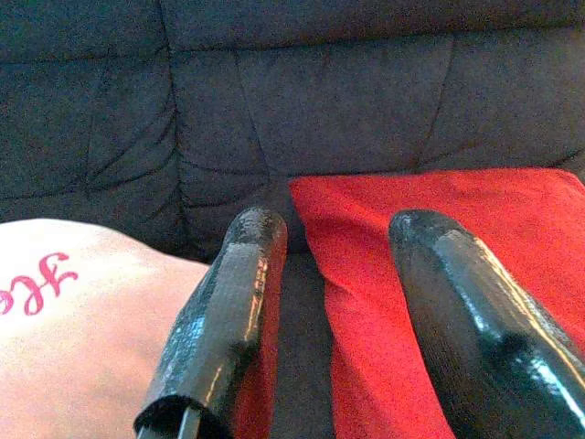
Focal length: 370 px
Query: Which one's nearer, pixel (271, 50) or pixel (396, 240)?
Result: Pixel (396, 240)
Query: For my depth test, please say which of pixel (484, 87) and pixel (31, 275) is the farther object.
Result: Pixel (484, 87)
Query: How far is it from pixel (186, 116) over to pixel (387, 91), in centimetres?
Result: 28.6 cm
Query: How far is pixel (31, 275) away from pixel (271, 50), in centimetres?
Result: 38.7 cm
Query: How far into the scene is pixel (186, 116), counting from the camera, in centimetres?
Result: 52.8 cm
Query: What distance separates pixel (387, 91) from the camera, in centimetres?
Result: 50.5 cm
